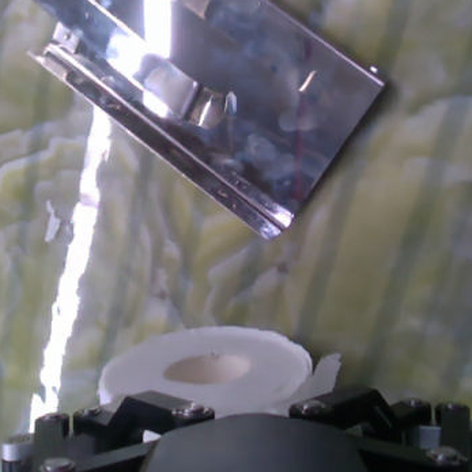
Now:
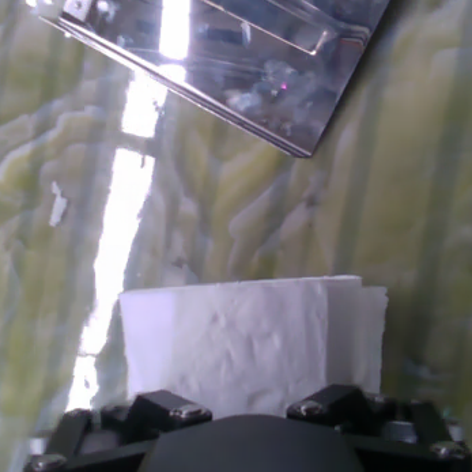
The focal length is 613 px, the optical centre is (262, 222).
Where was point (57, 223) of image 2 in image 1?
[52, 240]
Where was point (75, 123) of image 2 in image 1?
[67, 149]
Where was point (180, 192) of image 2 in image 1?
[165, 234]
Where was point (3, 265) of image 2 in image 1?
[4, 266]
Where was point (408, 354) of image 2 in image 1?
hidden
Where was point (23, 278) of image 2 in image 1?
[23, 281]
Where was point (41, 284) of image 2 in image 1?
[39, 290]
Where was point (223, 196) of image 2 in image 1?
[204, 247]
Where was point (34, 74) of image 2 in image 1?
[26, 90]
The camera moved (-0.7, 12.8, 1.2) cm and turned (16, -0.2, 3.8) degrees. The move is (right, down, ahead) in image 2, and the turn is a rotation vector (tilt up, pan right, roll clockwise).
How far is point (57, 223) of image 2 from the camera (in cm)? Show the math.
Same point in image 1: (52, 240)
Lens distortion: small
Corrected for the turn = (52, 240) rotated by (-16, 0.2, -3.8) degrees = (51, 432)
Disparity in y = 432 - 223 = 209 px
Pixels from centre = 432 - 222 = 210 px
Depth = (focal length · move down - pixels from centre · move ahead) / disparity = (613 · 12.8 - 210 · 1.2) / 209 = (7846.4 - 252) / 209 = 7594.4 / 209 = 36.3 cm
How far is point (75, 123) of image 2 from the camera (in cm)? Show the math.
Same point in image 1: (67, 149)
Lens distortion: small
Corrected for the turn = (67, 149) rotated by (-16, 0.2, -3.8) degrees = (69, 334)
Disparity in y = 334 - 123 = 211 px
Pixels from centre = 334 - 222 = 112 px
Depth = (focal length · move down - pixels from centre · move ahead) / disparity = (613 · 12.8 - 112 · 1.2) / 211 = (7846.4 - 134.4) / 211 = 7712 / 211 = 36.5 cm
